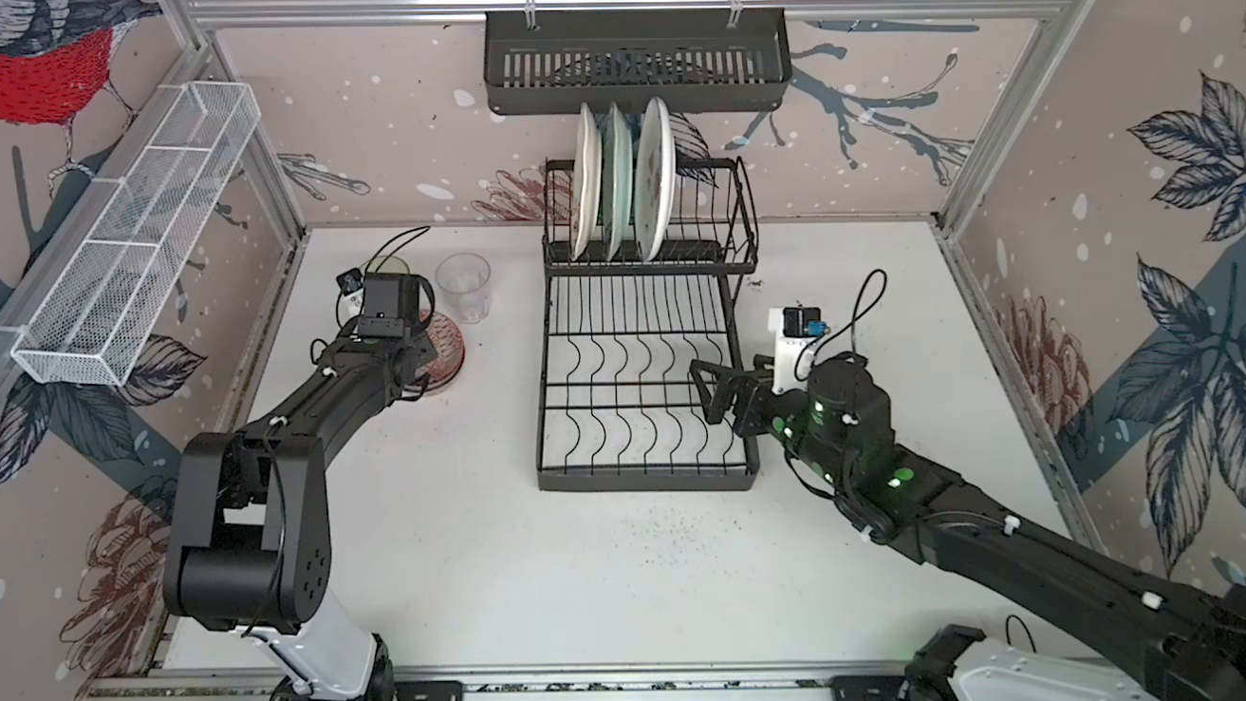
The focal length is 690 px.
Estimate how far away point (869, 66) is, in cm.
104.8
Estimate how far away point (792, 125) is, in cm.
114.1
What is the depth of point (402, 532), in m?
0.883
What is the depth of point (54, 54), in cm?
75.2
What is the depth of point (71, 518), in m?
0.759
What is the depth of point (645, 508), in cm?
90.1
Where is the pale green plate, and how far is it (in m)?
(617, 158), 0.780 m
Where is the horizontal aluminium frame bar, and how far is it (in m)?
(204, 7), 0.944 m
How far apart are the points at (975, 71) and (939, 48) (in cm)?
7.1
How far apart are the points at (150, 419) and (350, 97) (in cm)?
54.1
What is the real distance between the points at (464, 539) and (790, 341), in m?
0.480
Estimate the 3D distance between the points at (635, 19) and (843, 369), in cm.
55.2
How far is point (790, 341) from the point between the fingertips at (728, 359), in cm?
11.5
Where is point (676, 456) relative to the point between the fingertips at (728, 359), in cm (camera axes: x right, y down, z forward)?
-4.8, 14.2, 10.6
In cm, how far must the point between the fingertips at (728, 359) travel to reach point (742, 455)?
18.8
